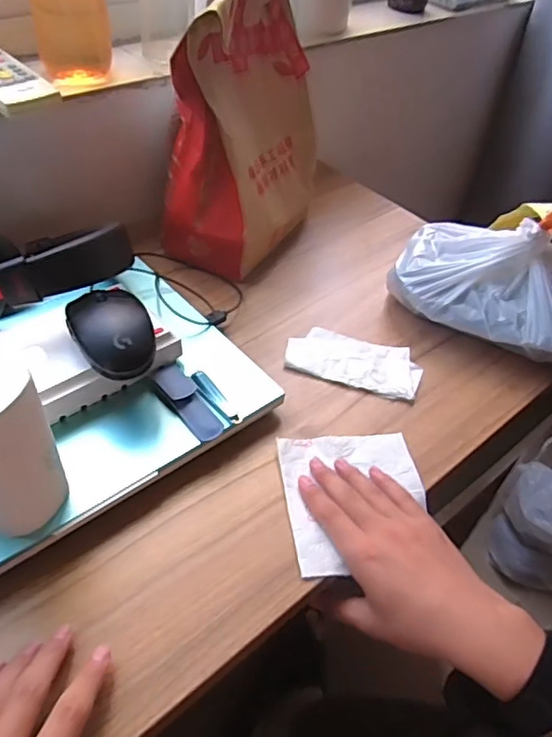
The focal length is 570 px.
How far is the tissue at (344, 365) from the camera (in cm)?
57.2
